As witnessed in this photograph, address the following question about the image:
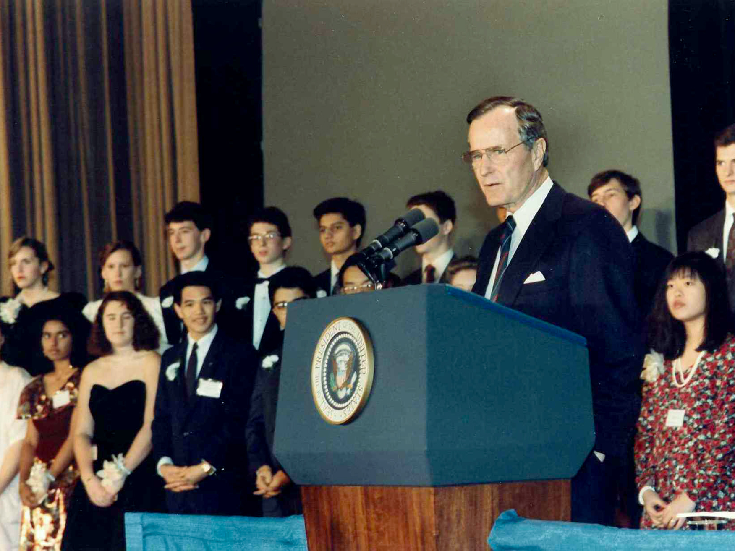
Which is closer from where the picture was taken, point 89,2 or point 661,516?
point 661,516

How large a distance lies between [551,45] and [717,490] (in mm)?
2843

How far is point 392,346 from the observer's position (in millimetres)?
1466

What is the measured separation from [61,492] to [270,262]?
1.49 metres

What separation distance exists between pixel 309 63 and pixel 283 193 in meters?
0.90

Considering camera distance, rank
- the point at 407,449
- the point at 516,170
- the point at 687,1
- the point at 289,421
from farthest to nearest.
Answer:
1. the point at 687,1
2. the point at 516,170
3. the point at 289,421
4. the point at 407,449

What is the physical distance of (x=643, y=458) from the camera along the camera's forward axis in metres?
3.59

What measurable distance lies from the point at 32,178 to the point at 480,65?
3185mm

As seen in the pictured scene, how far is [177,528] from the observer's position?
1636mm

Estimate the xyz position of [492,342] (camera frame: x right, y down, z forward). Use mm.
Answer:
(187, 100, 1503)

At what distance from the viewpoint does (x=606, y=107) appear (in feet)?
16.8

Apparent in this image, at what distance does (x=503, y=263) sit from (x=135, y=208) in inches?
212

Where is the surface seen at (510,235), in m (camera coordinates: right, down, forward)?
(0.31, -0.09, 2.16)

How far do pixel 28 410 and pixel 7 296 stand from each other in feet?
2.61

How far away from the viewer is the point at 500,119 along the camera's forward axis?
212 centimetres

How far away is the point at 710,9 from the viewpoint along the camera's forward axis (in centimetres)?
435

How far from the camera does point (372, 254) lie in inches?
67.1

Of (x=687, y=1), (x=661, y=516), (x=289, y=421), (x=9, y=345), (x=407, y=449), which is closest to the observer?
(x=407, y=449)

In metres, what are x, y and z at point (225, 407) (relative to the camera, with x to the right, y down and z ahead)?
(-0.62, 0.58, 4.40)

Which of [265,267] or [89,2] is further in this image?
[89,2]

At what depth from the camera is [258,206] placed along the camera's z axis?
6.88 meters

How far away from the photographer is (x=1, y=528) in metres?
5.05

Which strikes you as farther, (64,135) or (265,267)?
(64,135)
